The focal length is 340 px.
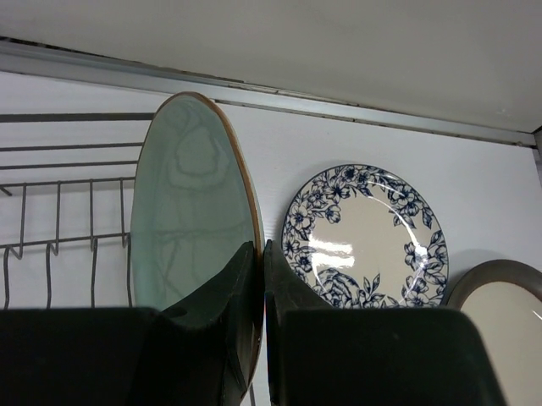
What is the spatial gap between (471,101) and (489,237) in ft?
0.683

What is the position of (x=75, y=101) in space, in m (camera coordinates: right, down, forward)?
(-0.235, -0.124, 0.395)

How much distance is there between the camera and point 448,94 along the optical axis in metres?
0.493

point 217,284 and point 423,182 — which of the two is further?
point 423,182

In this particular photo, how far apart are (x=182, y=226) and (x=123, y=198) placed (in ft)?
0.605

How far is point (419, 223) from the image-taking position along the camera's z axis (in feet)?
1.438

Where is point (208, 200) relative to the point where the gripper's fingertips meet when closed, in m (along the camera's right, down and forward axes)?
(-0.032, -0.022, 0.047)

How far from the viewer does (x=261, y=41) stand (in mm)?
402

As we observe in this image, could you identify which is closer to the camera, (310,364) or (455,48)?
(310,364)

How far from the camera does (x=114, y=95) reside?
16.16 inches

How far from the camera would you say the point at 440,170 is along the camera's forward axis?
491mm

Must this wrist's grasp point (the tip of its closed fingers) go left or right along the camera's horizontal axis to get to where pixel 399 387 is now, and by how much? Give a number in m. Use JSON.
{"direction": "right", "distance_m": 0.017}

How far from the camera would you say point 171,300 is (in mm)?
241

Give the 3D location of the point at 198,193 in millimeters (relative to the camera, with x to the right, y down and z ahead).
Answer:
(-45, -7, 204)

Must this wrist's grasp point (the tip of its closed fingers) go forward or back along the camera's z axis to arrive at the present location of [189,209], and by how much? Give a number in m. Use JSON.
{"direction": "forward", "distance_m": 0.066}

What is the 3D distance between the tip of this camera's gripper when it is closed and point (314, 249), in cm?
25.7

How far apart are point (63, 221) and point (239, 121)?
0.236 metres

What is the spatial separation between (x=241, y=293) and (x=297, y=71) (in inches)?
16.43

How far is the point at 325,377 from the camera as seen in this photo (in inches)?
1.19

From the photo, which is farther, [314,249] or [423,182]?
[423,182]

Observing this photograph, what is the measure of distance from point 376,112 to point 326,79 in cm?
10.0

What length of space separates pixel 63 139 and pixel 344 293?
368 mm

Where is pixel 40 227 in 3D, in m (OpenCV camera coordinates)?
(-0.241, 0.023, 0.343)

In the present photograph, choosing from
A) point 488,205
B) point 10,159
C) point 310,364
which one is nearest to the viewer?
point 310,364

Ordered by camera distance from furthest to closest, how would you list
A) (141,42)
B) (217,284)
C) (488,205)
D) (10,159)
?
1. (488,205)
2. (141,42)
3. (10,159)
4. (217,284)

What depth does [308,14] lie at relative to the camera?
367 millimetres

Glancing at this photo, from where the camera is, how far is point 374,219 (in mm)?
431
